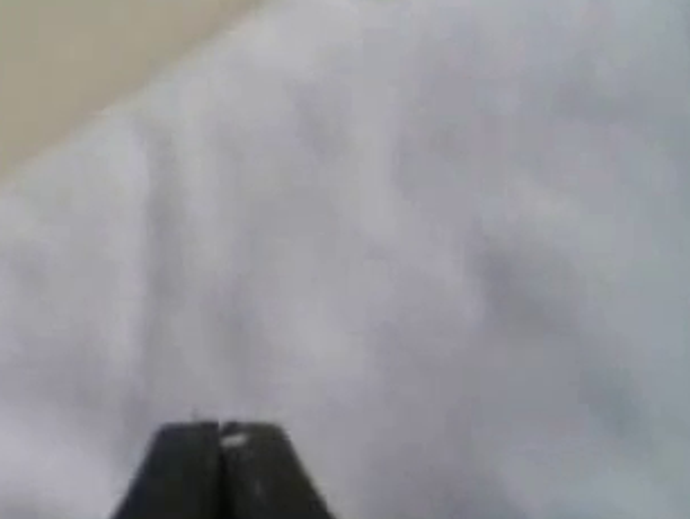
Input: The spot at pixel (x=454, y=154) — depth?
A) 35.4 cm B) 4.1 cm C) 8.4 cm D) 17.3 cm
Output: D
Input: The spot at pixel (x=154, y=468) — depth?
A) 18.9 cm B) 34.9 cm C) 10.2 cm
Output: C
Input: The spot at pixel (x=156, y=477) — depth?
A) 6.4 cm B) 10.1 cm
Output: B
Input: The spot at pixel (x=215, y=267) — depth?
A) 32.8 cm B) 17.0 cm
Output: B
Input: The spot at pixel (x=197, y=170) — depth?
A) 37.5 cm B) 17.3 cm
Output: B
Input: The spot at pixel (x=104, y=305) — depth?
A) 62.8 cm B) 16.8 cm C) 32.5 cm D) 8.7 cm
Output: B
